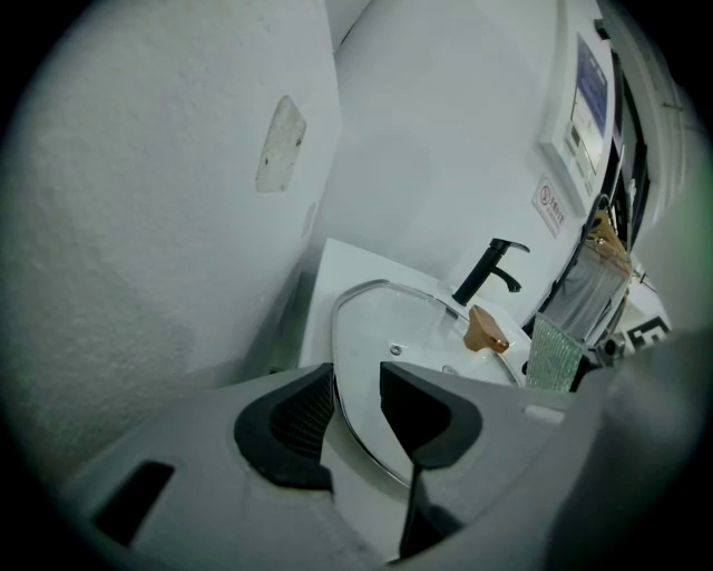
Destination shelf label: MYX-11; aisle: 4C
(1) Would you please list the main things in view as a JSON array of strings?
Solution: ["sink", "faucet", "brown object on the sink", "ribbed clear glass", "sign on the wall", "gripper jaws"]
(2) Depth check: which is nearer the camera, the point at (300, 281) or the point at (259, 183)?
Solution: point at (259, 183)
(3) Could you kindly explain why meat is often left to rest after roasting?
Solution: Resting lets the juices settle back through the meat so that it stays moist when cut.
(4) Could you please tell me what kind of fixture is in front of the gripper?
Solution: A white sink basin
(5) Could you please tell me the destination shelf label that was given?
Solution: The destination shelf label is MYX-11.
(6) Estimate how far from the lens the spot at (368, 336) is. (Unit: cm) Digits only.
Solution: 18.5
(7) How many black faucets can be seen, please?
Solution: One
(8) Work out how far the spot at (487, 331) is from the camera's viewpoint. (Unit: cm) Digits only.
Solution: 13.3
